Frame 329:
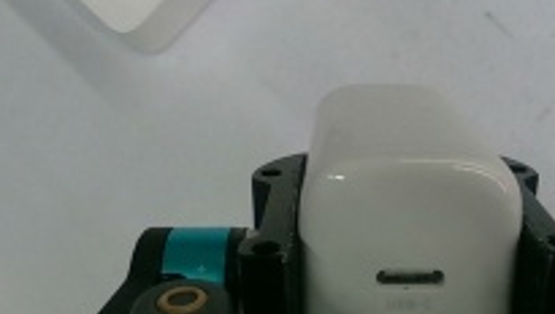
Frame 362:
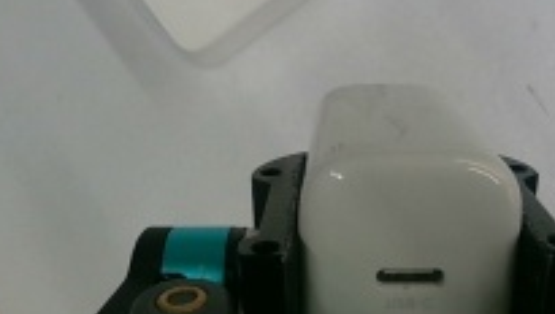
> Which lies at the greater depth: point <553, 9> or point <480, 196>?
point <553, 9>
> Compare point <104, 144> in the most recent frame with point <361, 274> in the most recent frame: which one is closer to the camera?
point <361, 274> in the most recent frame
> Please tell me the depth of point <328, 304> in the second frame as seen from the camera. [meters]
0.083
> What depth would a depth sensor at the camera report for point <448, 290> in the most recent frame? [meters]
0.081
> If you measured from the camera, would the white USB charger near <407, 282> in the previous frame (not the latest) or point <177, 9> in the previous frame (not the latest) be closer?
white USB charger near <407, 282> in the previous frame (not the latest)
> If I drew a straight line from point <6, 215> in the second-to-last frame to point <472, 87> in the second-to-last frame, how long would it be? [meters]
0.195
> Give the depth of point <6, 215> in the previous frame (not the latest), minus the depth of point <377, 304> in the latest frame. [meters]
0.167
